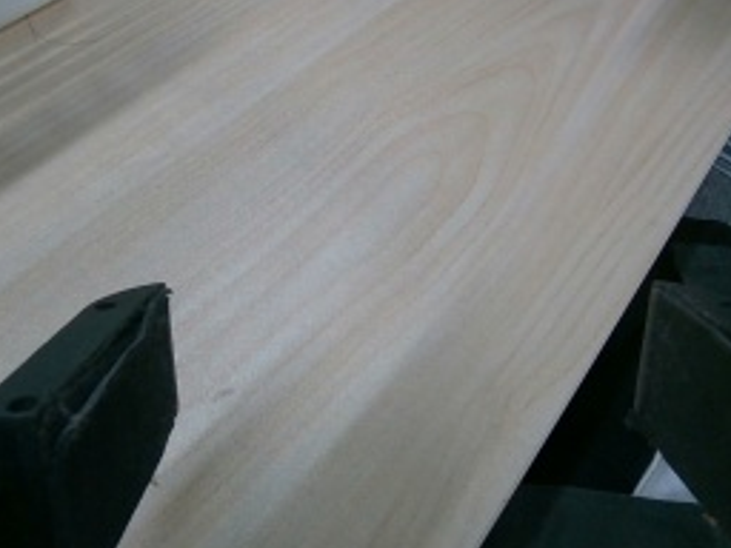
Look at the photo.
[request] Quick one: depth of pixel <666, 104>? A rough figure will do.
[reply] 20 cm
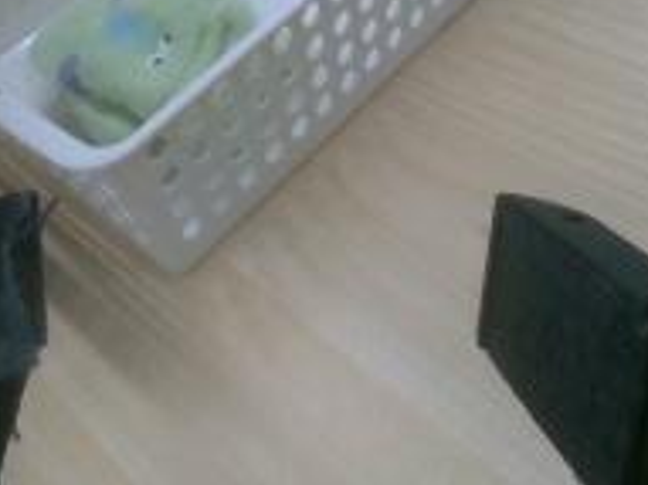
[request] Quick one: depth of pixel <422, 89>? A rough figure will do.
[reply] 32 cm
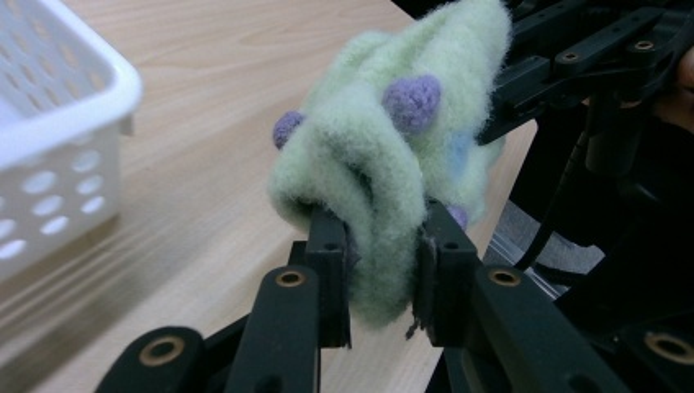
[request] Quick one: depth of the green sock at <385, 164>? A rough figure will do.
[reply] 8 cm
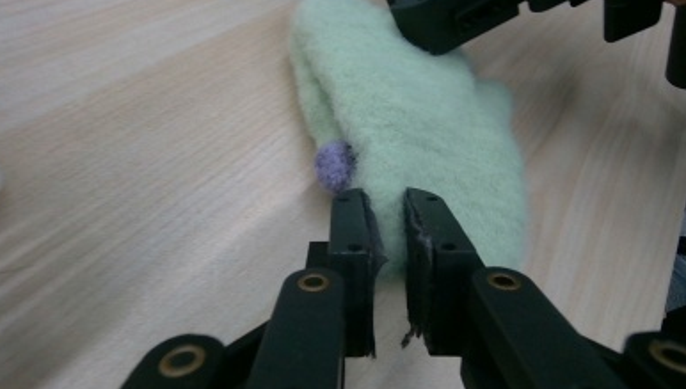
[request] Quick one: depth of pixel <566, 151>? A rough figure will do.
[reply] 17 cm
